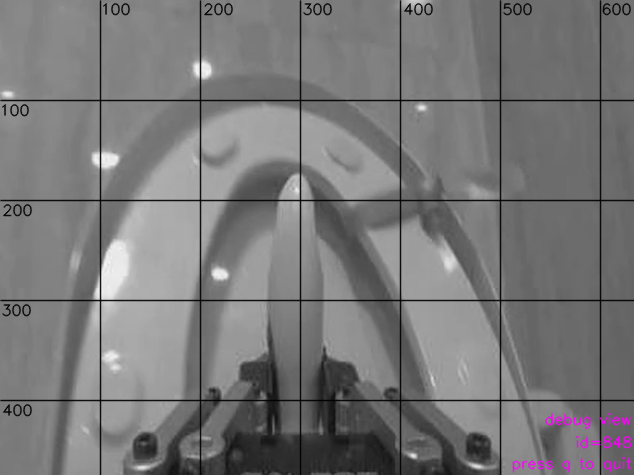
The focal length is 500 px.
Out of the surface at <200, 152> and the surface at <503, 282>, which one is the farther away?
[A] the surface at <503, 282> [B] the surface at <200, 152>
[A] the surface at <503, 282>

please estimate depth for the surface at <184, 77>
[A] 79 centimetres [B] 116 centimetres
[A] 79 centimetres

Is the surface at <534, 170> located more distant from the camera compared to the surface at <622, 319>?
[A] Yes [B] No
[A] Yes

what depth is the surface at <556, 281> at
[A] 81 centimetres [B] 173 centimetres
[A] 81 centimetres

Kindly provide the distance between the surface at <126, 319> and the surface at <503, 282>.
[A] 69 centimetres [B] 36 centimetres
[A] 69 centimetres

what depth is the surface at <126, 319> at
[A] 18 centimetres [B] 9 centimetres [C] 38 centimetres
[C] 38 centimetres

